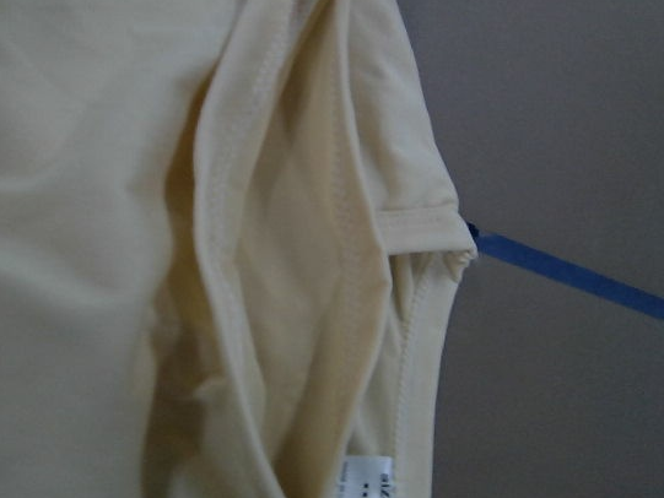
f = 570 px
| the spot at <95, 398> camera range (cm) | 14.2 |
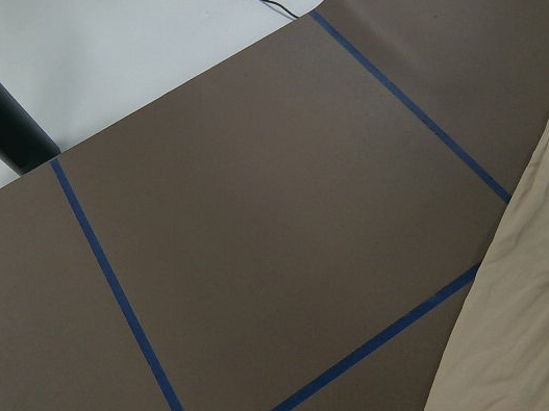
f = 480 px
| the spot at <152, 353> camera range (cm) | 48.8 |
